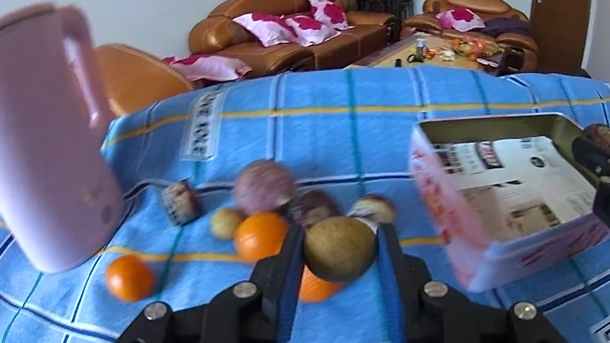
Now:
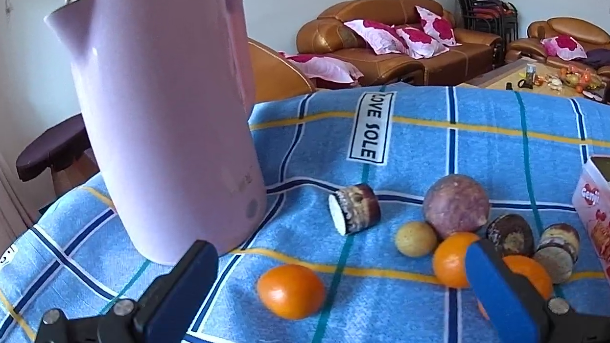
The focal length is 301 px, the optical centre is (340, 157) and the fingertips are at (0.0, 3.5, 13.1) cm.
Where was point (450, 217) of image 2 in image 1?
[251, 199]
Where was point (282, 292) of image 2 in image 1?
[118, 279]
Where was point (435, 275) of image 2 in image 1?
[239, 253]
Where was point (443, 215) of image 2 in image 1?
[246, 198]
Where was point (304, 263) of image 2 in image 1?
[141, 254]
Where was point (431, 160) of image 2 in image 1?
[255, 148]
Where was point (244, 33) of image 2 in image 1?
[93, 59]
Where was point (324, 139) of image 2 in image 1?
[164, 143]
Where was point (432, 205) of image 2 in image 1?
[237, 190]
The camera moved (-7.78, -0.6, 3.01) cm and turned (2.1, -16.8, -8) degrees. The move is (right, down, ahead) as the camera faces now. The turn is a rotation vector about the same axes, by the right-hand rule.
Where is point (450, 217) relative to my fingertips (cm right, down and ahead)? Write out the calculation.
In image 1: (251, 199)
Lens distortion: too large to triangulate
Depth ~ 18.7 cm
Right of the camera ~ 7.3 cm
Down from the camera ~ 4.0 cm
Offset = (right, down, depth) - fingertips = (7.3, 4.0, 18.7) - (0.0, 3.5, 13.1) = (7.3, 0.5, 5.6) cm
Would the fingertips close on that exact spot? no
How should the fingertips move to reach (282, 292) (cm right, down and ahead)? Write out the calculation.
In image 1: (118, 279)
Lens distortion: too large to triangulate
Depth ~ 15.2 cm
Right of the camera ~ -3.2 cm
Down from the camera ~ 7.5 cm
Offset = (right, down, depth) - fingertips = (-3.2, 7.5, 15.2) - (0.0, 3.5, 13.1) = (-3.2, 4.0, 2.1) cm
Would the fingertips close on that exact spot? no
